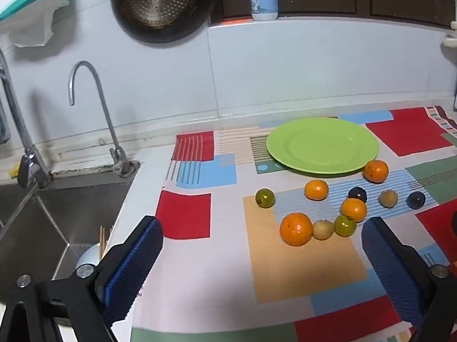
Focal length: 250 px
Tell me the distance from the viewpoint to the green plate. 49.4 cm.
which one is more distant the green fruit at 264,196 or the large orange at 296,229 The green fruit.
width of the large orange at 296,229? 3.9 cm.
